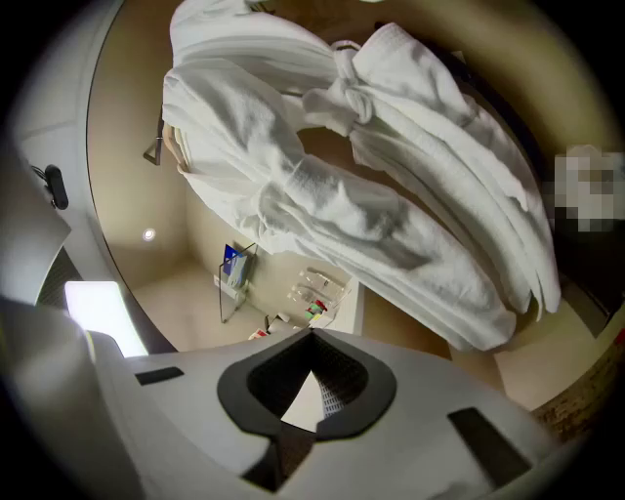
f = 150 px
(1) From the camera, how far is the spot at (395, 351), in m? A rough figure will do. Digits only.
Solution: 0.07
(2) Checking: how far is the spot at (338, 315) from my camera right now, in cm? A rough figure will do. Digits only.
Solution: 55
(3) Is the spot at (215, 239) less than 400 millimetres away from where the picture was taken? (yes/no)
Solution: no
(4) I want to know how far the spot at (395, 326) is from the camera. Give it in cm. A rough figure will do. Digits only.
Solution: 47
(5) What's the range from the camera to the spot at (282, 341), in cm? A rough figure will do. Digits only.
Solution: 9
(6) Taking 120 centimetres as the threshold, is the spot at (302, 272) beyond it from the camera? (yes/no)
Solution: no
